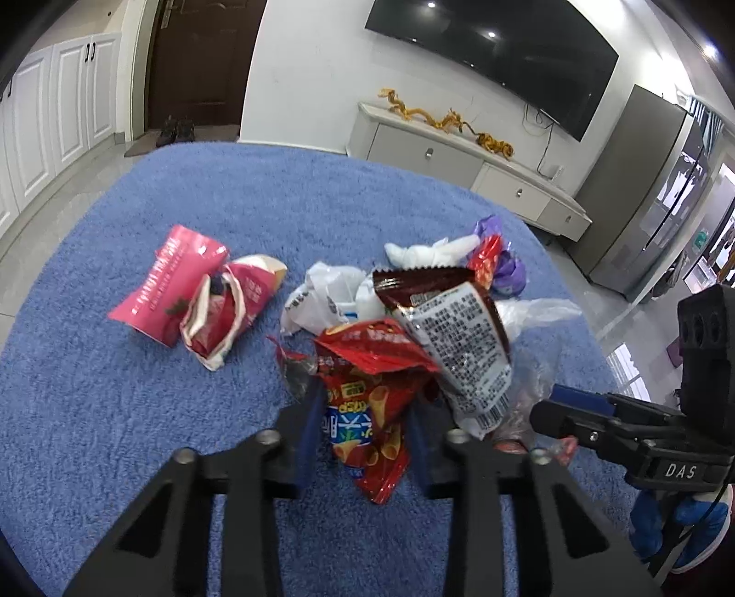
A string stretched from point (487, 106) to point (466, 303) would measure 171.4 cm.
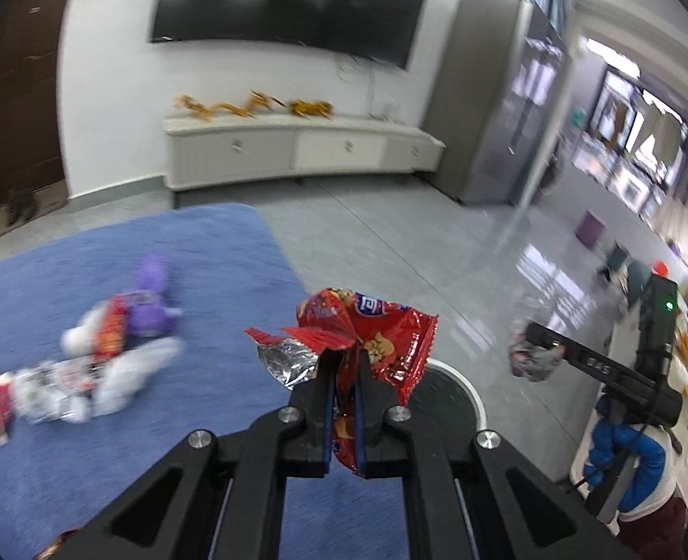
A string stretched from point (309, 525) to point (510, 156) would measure 261.3 cm.
